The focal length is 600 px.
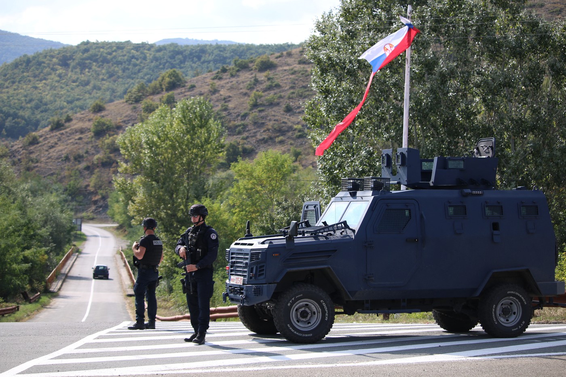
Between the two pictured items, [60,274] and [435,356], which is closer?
[435,356]

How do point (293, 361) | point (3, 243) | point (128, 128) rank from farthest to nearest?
point (128, 128), point (3, 243), point (293, 361)

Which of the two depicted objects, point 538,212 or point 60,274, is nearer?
point 538,212

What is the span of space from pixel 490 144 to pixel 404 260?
3152 millimetres

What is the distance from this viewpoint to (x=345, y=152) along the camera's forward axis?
25547 mm

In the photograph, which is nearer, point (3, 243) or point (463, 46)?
point (463, 46)

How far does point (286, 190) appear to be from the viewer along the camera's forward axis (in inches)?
2295

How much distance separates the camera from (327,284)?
939cm

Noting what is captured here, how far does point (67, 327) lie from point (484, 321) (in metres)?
7.56

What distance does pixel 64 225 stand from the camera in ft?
233

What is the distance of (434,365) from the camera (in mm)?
7191

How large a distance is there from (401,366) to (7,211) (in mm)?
41698

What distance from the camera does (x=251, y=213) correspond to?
55.8m

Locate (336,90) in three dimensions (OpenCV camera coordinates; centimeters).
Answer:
(232, -421, 2598)

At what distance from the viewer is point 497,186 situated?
942 inches

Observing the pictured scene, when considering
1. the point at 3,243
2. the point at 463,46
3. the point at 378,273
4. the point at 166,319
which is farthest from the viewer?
the point at 3,243

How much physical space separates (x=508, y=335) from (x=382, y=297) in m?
2.18

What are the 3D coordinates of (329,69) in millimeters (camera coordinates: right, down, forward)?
(2068, -5263, 26734)

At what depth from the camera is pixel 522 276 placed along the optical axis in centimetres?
1020

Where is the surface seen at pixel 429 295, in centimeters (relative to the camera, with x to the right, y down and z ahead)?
(235, 171, 966)

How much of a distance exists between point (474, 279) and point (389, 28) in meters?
17.8

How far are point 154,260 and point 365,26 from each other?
18.2 meters

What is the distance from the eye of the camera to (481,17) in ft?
80.1
